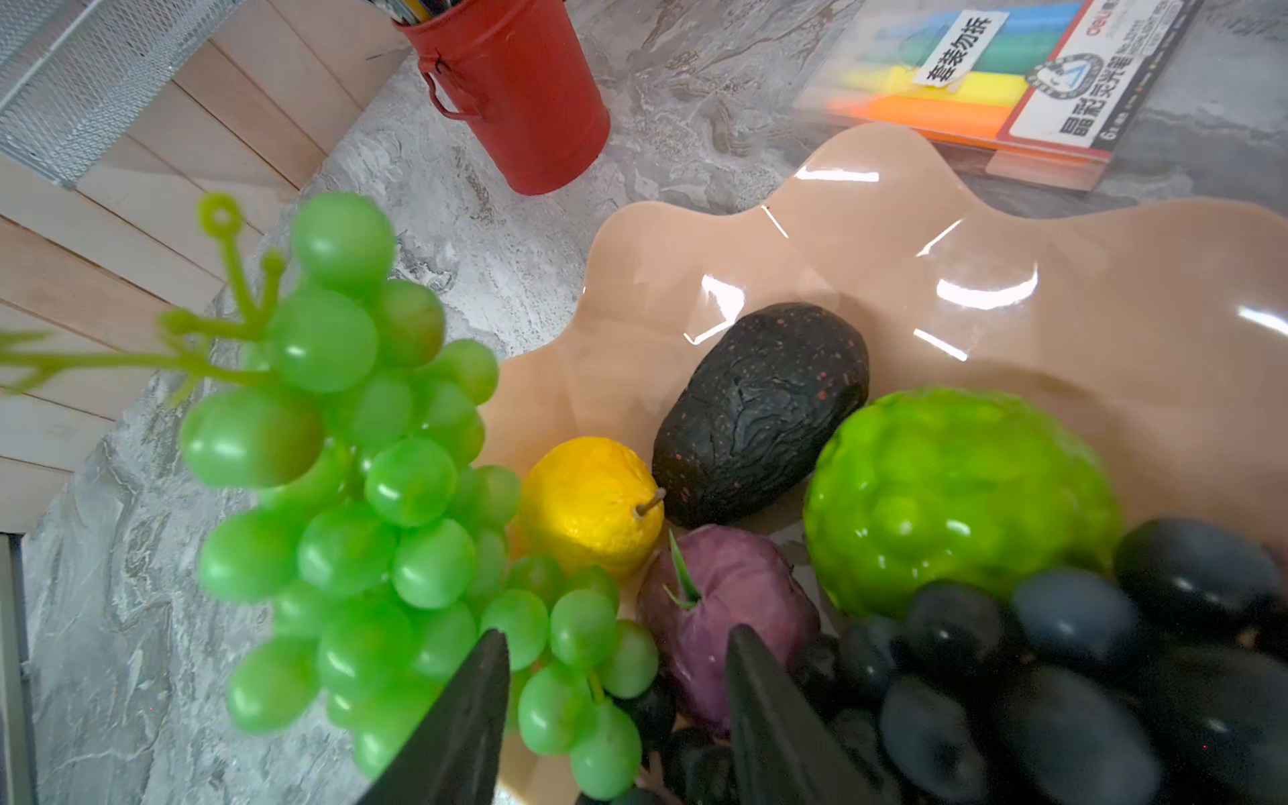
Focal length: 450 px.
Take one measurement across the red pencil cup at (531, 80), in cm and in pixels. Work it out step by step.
Actual size: about 9.4 cm
Opposite edges: (450, 118), (584, 56)
Size in the image = sqrt((584 - 450)^2 + (118 - 56)^2) = 148 px
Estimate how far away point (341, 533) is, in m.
0.102
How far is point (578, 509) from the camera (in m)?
0.142
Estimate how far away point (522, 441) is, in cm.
18.9
